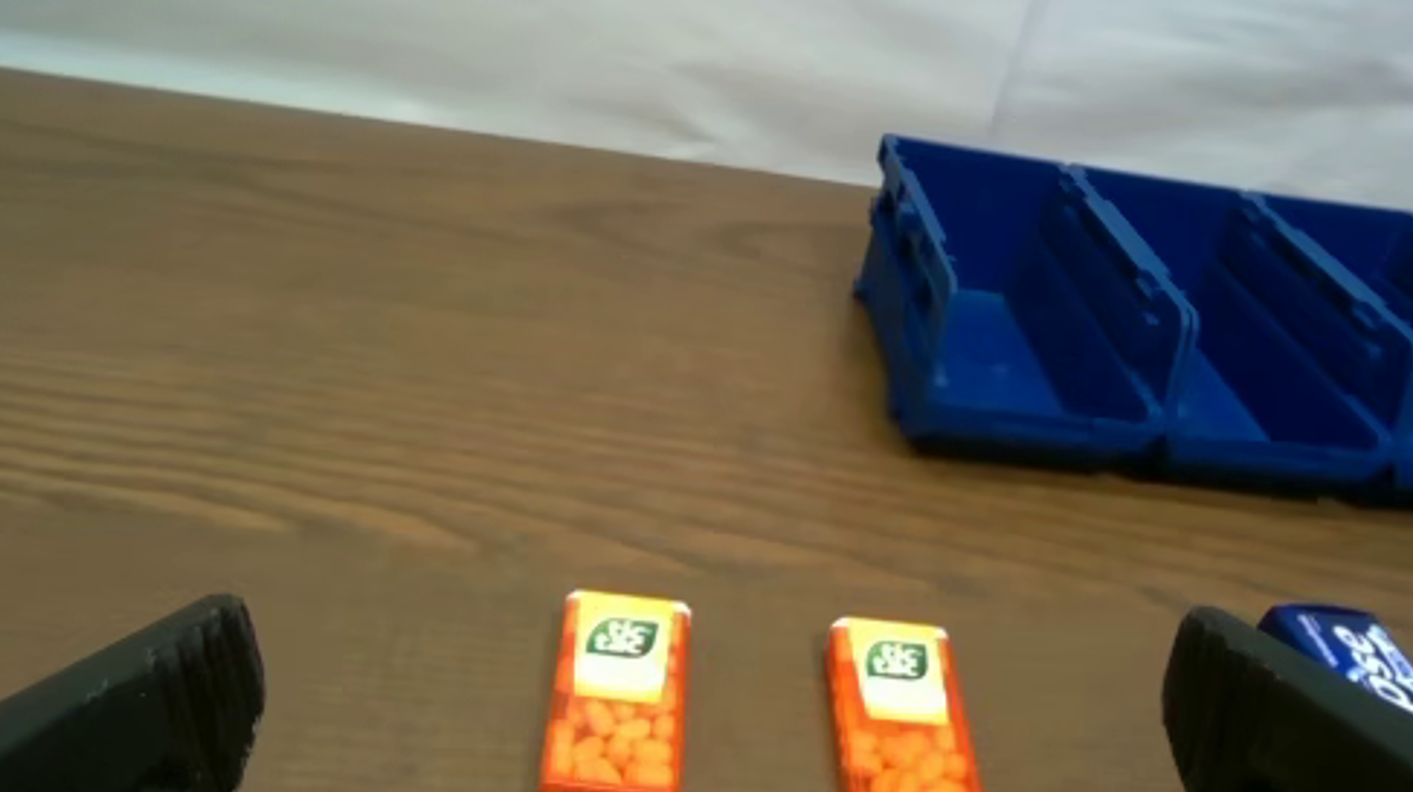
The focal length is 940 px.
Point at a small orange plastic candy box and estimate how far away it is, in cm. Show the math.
Position in the image: (619, 686)
Opposite edges: (552, 699), (682, 713)
Span in pixels = √((682 - 552)² + (713 - 699)²) = 131 px
Real span ≈ 3.7 cm
Distance from the camera = focal length × real span / span in pixels = 940 × 3.7 / 131 = 26.5 cm
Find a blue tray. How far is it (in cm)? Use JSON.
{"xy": [1220, 332], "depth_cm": 48.4}
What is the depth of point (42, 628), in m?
0.270
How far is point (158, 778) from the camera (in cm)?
8.6
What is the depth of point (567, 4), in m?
0.568
